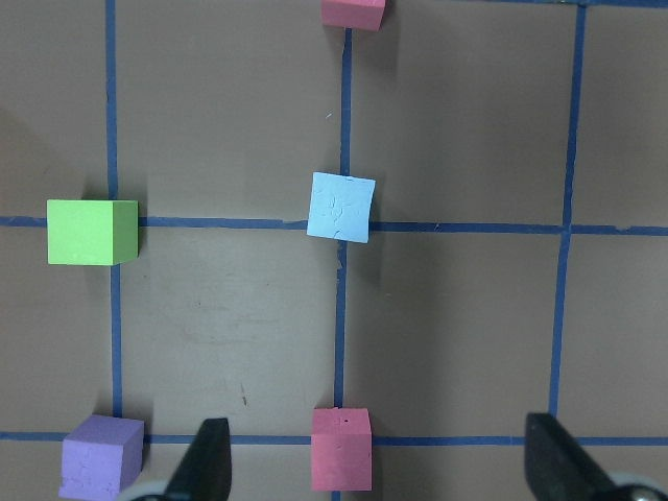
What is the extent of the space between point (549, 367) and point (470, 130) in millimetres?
274

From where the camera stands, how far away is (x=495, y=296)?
1.731 ft

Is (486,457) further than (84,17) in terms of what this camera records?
Yes

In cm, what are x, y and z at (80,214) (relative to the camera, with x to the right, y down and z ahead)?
(-23.6, -3.5, 44.7)

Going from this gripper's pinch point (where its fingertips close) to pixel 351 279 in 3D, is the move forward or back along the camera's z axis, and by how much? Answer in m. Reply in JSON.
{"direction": "forward", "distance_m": 0.362}

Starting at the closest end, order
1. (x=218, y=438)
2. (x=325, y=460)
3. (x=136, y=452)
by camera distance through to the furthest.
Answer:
(x=218, y=438), (x=325, y=460), (x=136, y=452)

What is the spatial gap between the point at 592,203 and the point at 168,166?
452 millimetres

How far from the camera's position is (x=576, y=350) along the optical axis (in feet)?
1.76

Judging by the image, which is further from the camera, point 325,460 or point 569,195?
point 569,195

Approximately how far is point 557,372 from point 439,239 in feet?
0.66

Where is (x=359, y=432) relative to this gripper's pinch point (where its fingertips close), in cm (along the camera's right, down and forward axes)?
(1.0, 12.3, 32.4)

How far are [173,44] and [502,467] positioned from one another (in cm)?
57.9

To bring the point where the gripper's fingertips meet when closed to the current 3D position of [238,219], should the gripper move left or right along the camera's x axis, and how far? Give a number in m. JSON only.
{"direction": "left", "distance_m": 0.117}

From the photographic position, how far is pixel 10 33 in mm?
489

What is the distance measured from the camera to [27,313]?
1.696ft

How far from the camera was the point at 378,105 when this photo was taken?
50.6cm

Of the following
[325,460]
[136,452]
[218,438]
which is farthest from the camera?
[136,452]

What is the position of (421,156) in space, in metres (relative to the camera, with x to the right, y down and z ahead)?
(0.089, -0.102, 0.512)

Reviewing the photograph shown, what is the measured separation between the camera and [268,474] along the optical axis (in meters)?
0.54

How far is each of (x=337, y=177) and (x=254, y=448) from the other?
31.3cm

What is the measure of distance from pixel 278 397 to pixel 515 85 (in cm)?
41.9

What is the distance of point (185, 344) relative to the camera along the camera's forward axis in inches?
20.65

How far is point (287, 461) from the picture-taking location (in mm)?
539

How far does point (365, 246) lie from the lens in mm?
519

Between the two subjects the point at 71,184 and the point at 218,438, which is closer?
the point at 218,438

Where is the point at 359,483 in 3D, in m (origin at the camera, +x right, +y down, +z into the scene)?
(0.023, 0.230, 0.482)

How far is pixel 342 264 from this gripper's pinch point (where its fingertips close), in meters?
0.36
